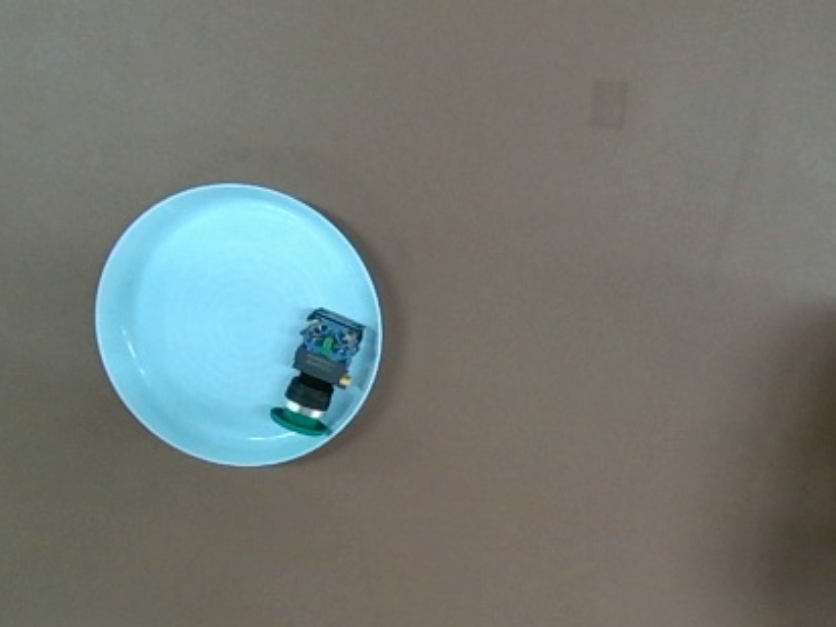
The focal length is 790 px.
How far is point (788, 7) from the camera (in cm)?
48.9
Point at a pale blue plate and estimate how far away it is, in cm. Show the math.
Location: (184, 308)
Endpoints: (135, 220), (342, 428)
Span in pixels = sqrt((342 - 135)^2 + (428 - 220)^2) = 293 px
Real span: about 18.4 cm
Distance = focal length * real span / span in pixels = 790 * 18.4 / 293 = 49.6 cm
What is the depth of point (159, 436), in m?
0.521
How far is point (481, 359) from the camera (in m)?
0.531
